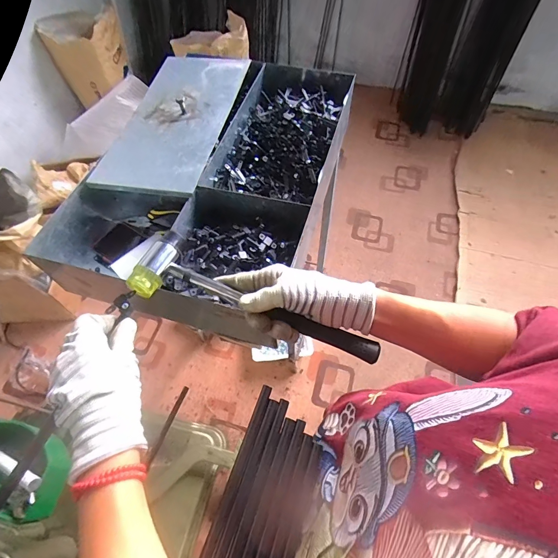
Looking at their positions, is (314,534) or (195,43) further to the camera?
(195,43)

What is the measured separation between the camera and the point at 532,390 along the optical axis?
189mm

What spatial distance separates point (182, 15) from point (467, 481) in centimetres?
255.7

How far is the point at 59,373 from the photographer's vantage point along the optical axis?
0.934 ft

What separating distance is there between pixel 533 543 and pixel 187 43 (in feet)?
6.502

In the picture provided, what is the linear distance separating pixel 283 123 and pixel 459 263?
4.151 feet

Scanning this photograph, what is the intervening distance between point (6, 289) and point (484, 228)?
6.838ft

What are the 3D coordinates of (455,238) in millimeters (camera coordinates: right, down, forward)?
(883, -200, 1718)

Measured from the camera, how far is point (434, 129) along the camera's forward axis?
2.265 m

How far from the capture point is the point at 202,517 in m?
1.094

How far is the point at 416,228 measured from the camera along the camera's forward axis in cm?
174.7

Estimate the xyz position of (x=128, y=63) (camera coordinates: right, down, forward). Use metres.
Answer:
(-0.854, -1.221, 1.954)

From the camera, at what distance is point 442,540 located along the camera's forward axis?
0.528 ft

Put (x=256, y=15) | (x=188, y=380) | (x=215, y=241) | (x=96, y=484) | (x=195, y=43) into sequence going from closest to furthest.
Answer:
(x=96, y=484)
(x=215, y=241)
(x=188, y=380)
(x=195, y=43)
(x=256, y=15)

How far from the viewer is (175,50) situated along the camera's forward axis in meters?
1.668

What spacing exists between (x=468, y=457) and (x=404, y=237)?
1.647m

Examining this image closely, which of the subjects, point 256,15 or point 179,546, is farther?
point 256,15

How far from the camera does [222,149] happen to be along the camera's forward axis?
2.243ft

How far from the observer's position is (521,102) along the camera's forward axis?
224.4 centimetres

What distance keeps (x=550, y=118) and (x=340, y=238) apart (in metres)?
1.737

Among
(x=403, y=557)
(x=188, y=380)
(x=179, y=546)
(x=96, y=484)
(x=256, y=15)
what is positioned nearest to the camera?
(x=403, y=557)

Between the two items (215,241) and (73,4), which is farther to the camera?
(73,4)

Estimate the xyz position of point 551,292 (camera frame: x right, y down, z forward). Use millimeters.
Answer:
(1191, 60, 1506)
